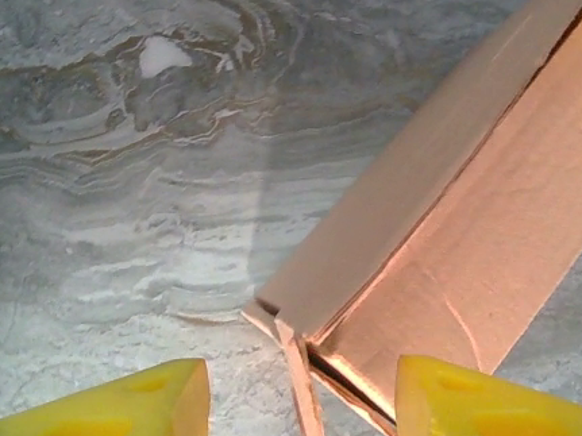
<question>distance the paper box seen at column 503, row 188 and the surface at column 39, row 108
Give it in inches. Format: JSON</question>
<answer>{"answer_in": 7.2}</answer>
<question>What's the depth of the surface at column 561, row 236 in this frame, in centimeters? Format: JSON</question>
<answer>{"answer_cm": 12.4}</answer>
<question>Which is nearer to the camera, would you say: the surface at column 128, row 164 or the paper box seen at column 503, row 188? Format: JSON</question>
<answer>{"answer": "paper box seen at column 503, row 188"}</answer>
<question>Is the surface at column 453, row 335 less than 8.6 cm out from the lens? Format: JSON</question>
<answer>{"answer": false}</answer>
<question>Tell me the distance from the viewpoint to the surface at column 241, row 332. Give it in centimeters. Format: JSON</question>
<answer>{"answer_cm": 21.6}</answer>
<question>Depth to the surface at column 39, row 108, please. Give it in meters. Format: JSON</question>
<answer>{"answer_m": 0.216}</answer>
